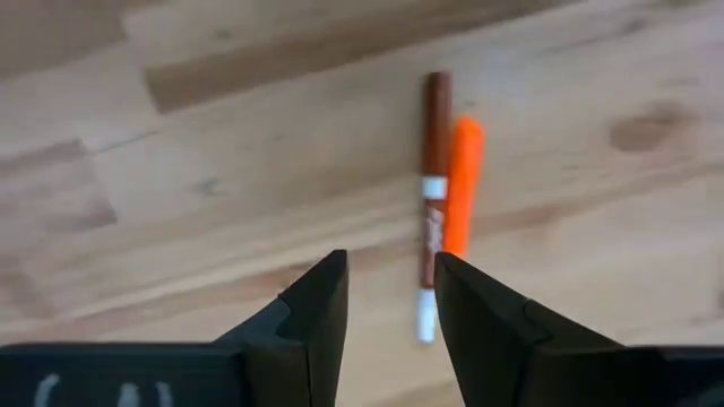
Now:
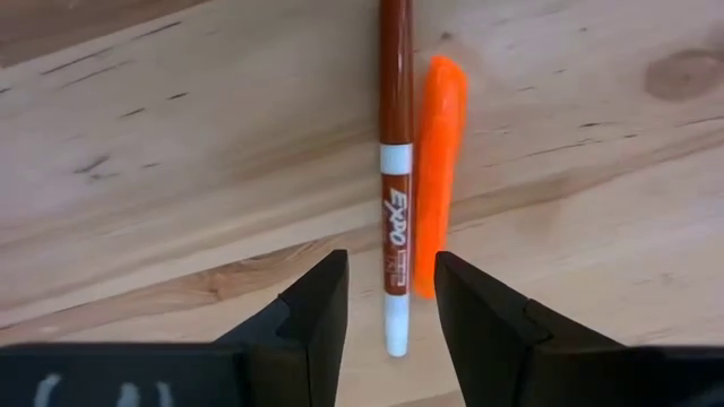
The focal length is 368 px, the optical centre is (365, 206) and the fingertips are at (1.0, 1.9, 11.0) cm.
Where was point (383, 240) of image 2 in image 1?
[421, 248]
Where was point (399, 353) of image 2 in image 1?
[429, 338]
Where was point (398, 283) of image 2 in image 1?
[430, 279]
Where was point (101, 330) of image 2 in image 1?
[193, 314]
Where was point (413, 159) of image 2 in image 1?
[447, 188]
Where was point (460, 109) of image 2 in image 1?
[479, 153]
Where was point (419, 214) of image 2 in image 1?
[448, 228]
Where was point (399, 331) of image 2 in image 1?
[428, 319]
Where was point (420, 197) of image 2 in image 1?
[449, 216]
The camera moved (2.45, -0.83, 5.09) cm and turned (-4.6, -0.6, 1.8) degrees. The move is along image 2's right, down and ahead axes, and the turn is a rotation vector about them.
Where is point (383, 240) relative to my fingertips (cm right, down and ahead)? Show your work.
In image 1: (421, 248)
Lens distortion: small
Corrected for the turn = (421, 248) rotated by (4.6, 0.6, -1.8) degrees = (425, 216)
Parallax in x = 425 - 383 = 42 px
Pixels from centre = 425 - 365 = 60 px
Depth = (focal length · move right - pixels from centre · move ahead) / parallax = (368 · 2.45 - 60 · 5.09) / 42 = (901.6 - 305.4) / 42 = 596.2 / 42 = 14.2 cm
Right of the camera = (x - centre x) · depth / focal length = (383 - 365) · 14.2 / 368 = 0.7 cm
Down from the camera = (y - centre y) · depth / focal length = (240 - 206) · 14.2 / 368 = 1.3 cm
Offset = (right, down, depth) - fingertips = (0.7, 1.3, 14.2) - (1.0, 1.9, 11.0) = (-0.3, -0.6, 3.2) cm
Would closing now pinch that exact spot? no
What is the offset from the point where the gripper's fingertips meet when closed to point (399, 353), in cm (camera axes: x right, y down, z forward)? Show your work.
In image 1: (429, 338)
Lens distortion: small
Corrected for the turn = (429, 338) rotated by (4.6, 0.6, -1.8) degrees = (435, 304)
Parallax in y = 304 - 353 = -49 px
Pixels from centre = 304 - 206 = 98 px
Depth = (focal length · move down - pixels from centre · move ahead) / parallax = (368 · (-0.83) - 98 · 5.09) / (-49) = (-305.44 - 498.82) / (-49) = -804.26 / (-49) = 16.4 cm
Right of the camera = (x - centre x) · depth / focal length = (399 - 365) · 16.4 / 368 = 1.5 cm
Down from the camera = (y - centre y) · depth / focal length = (353 - 206) · 16.4 / 368 = 6.6 cm
Offset = (right, down, depth) - fingertips = (1.5, 6.6, 16.4) - (1.0, 1.9, 11.0) = (0.5, 4.7, 5.4) cm
Would closing now pinch that exact spot? no
